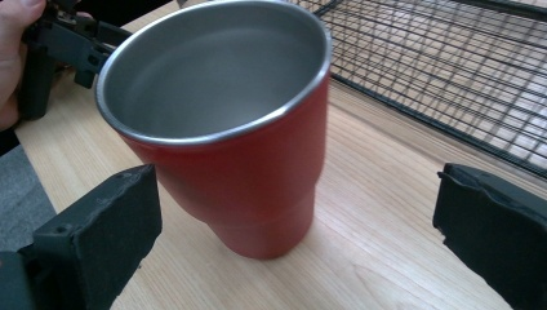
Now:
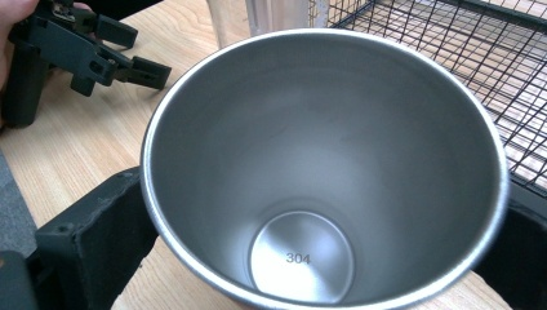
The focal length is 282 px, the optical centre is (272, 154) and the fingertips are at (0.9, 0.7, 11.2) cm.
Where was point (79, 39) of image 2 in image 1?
[78, 37]
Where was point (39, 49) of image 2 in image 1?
[46, 48]
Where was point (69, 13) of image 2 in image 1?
[71, 18]
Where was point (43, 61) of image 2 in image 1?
[50, 58]
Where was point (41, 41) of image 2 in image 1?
[48, 41]
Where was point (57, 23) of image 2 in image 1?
[60, 25]
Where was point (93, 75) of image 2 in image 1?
[91, 67]
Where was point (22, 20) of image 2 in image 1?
[32, 23]
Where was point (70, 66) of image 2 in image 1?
[72, 62]
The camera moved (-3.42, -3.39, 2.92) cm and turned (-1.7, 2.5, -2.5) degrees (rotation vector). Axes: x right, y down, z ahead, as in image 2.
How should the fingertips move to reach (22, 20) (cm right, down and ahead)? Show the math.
Match in image 1: (32, 23)
Lens distortion: small
Without the rotation = (32, 23) rotated by (1.7, -2.5, 2.5) degrees = (13, -4)
Shift in y = -4 - 20 = -24 px
Pixels from centre = -4 - 154 = -158 px
Depth = (focal length * move down - pixels from centre * move ahead) / shift = (282 * (-3.39) - (-158) * 2.92) / (-24) = (-955.98 - (-461.36)) / (-24) = -494.62 / (-24) = 20.6 cm
Right of the camera ~ -18.5 cm
Down from the camera ~ -9.9 cm
Offset = (right, down, depth) - fingertips = (-18.5, -9.9, 20.6) - (0.9, 0.7, 11.2) = (-19.4, -10.6, 9.4) cm
Would closing now pinch that exact spot? no
